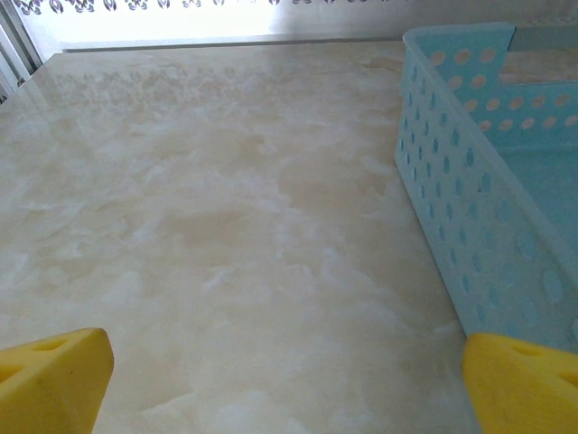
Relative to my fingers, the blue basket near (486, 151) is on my right.
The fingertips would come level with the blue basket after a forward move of 5 cm.
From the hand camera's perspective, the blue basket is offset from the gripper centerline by 4 cm up.
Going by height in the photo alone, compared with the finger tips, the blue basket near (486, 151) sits higher.
